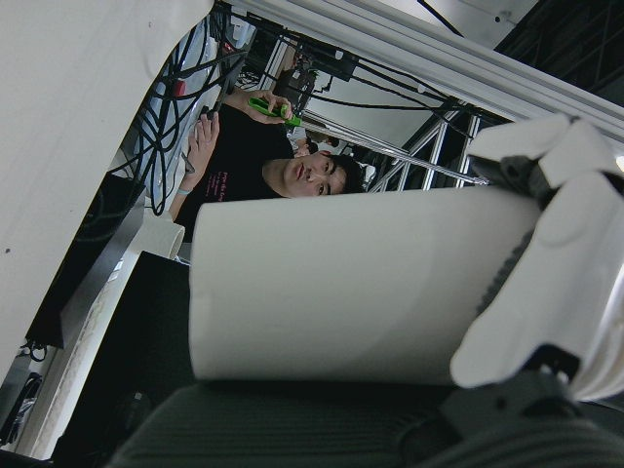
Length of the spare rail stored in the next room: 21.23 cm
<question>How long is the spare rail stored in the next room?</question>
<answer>The spare rail stored in the next room is 21.23 cm long.</answer>
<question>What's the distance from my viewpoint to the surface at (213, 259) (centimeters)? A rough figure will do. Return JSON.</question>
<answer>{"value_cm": 11}</answer>
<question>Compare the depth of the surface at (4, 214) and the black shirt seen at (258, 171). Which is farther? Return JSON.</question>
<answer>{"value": "black shirt seen at (258, 171)"}</answer>
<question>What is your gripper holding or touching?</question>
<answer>A plain white cylindrical object</answer>
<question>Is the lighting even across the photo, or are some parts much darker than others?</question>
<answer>The lighting is uneven, with the bottom of the photo much darker than the pale surfaces above.</answer>
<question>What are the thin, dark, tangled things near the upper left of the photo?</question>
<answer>Black cables</answer>
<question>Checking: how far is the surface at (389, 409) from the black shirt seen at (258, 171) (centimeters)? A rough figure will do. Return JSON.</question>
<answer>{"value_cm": 134}</answer>
